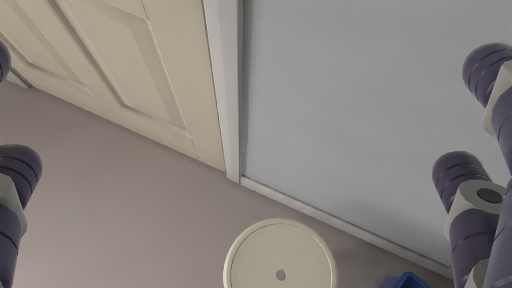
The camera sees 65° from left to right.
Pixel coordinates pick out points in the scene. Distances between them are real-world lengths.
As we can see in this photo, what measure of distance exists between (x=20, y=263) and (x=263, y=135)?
959 millimetres

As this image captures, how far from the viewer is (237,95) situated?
714mm

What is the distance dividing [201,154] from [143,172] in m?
0.24

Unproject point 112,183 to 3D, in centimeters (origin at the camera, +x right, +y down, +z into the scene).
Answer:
(-49.3, 13.6, 138.1)

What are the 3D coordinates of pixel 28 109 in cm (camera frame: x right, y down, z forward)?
(-82.3, -12.5, 145.4)

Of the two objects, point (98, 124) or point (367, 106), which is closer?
point (367, 106)

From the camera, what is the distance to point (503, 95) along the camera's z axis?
14.6 centimetres

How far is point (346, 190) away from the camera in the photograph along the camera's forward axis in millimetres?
990

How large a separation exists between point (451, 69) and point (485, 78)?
0.30 metres

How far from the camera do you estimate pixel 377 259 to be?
1.33 m

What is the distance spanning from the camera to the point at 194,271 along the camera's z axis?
1301 mm

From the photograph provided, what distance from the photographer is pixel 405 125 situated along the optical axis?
23.16 inches

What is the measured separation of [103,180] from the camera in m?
1.38

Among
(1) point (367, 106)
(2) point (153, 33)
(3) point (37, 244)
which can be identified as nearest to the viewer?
(1) point (367, 106)

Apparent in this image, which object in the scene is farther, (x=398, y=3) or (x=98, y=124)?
(x=98, y=124)

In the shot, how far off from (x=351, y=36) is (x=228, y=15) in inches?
6.08

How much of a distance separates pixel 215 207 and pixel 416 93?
96.8 centimetres

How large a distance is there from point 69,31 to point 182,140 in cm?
49.7

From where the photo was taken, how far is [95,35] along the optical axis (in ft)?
2.62

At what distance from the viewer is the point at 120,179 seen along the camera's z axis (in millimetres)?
1386

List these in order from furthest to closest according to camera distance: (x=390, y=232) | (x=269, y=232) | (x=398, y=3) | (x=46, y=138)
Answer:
(x=46, y=138) → (x=390, y=232) → (x=269, y=232) → (x=398, y=3)

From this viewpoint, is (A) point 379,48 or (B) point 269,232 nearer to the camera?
(A) point 379,48

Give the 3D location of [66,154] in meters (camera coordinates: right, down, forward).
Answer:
(-0.664, 0.037, 1.407)
